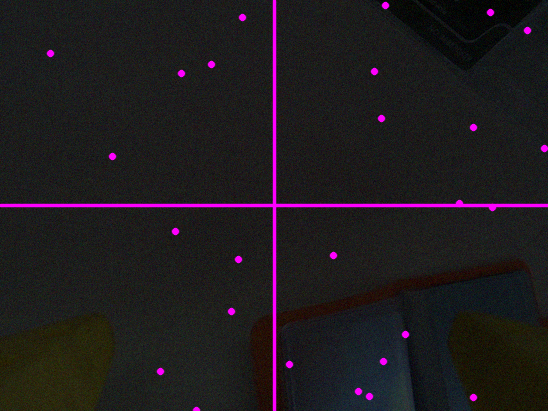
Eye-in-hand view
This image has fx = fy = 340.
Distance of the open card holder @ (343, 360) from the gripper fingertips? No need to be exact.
6 cm
